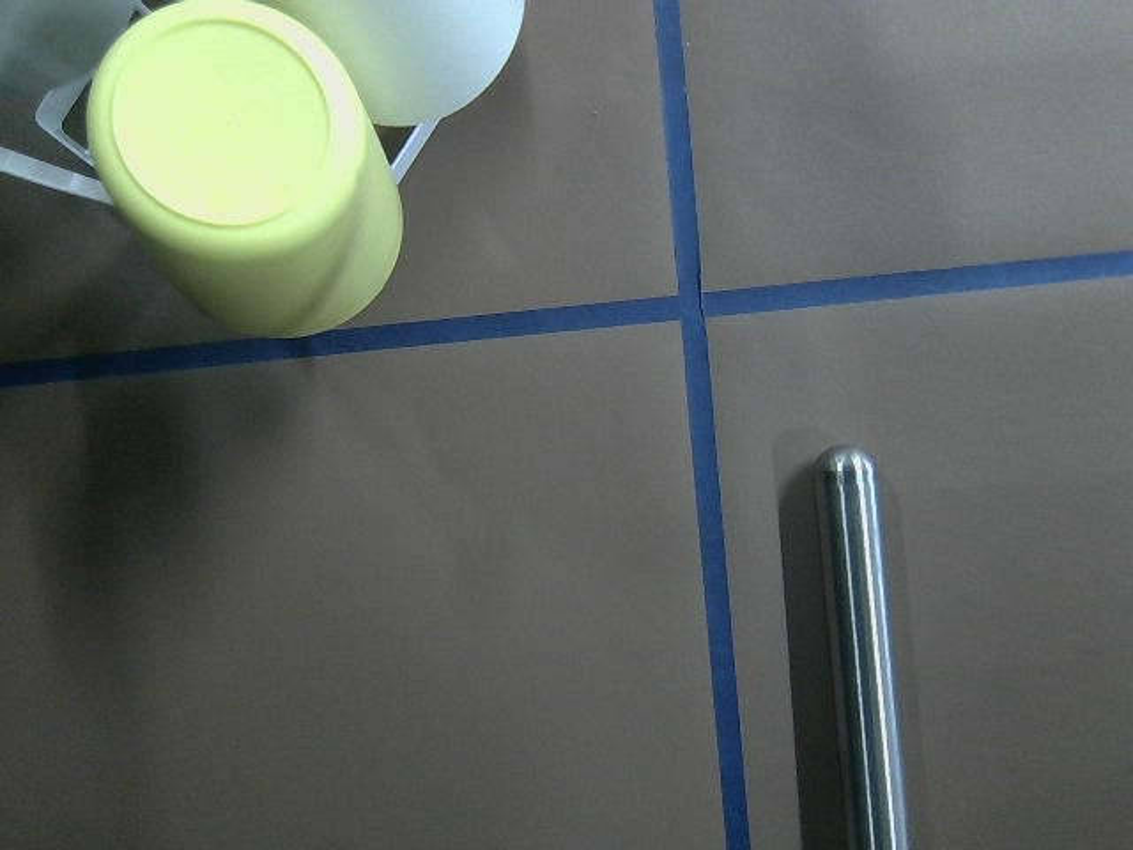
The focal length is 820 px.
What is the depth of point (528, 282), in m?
0.327
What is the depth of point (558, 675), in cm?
33.6
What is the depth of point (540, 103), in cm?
32.3
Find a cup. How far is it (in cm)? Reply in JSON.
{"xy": [234, 140], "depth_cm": 17.5}
